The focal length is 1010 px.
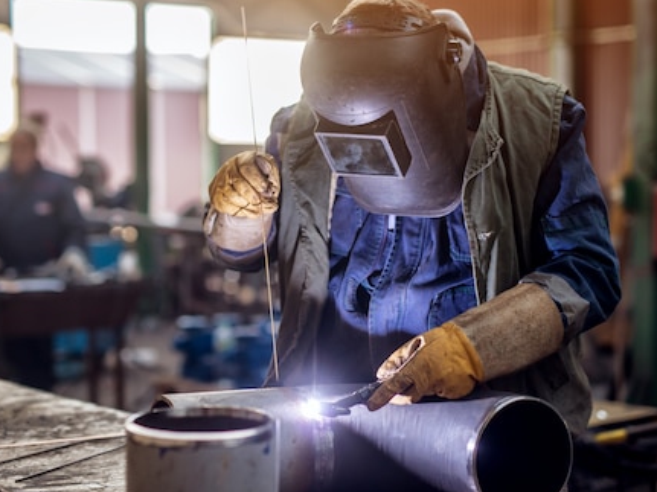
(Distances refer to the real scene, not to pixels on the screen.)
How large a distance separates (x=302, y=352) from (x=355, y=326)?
119 mm

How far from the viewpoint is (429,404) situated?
1.54 metres

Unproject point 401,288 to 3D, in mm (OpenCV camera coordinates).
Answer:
(137, 80, 1896)

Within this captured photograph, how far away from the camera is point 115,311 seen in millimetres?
5914

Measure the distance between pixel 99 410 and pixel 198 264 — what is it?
7.38m

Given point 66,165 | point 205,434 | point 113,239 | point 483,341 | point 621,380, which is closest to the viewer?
point 205,434

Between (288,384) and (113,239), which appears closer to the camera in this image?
(288,384)

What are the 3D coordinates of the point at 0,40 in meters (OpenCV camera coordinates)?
(-3.93, -2.47, 12.11)

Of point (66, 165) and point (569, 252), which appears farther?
point (66, 165)

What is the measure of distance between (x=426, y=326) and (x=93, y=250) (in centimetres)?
873

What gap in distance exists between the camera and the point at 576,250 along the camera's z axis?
1.80 metres

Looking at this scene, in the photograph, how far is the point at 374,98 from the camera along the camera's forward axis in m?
1.52

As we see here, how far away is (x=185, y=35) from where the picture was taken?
515 inches

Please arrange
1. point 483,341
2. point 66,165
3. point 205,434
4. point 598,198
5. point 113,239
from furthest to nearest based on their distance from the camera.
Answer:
point 66,165 > point 113,239 > point 598,198 > point 483,341 > point 205,434

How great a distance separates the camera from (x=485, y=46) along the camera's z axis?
41.1 feet

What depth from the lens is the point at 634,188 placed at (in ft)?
20.3

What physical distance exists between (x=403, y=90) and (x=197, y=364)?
4350 millimetres

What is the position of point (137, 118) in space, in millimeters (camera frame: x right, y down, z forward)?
(-1937, -1302, 10291)

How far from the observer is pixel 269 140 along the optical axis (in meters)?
2.15

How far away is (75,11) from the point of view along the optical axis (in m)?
12.6

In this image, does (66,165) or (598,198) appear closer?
(598,198)

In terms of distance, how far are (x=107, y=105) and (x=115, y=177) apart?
4.04 ft

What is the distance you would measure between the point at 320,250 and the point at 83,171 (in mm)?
9477
